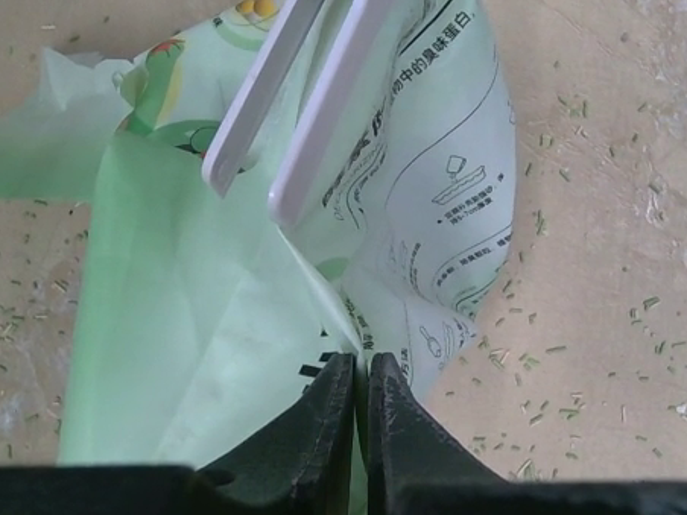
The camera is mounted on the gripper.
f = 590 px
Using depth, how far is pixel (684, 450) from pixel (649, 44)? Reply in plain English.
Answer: They're about 22.0 centimeters apart.
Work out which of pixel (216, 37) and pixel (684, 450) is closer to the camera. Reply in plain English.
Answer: Going with pixel (216, 37).
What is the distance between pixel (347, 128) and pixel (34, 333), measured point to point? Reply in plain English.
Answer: It comes to 24.6 centimeters.
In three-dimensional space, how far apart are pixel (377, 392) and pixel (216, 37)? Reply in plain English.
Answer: Roughly 17.8 centimeters.
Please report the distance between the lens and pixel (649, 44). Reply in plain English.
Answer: Estimated at 30.5 centimeters.
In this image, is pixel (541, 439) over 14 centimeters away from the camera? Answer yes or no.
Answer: yes
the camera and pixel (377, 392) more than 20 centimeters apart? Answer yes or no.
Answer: no
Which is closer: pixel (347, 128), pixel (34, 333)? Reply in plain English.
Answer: Pixel (347, 128) sits closer.
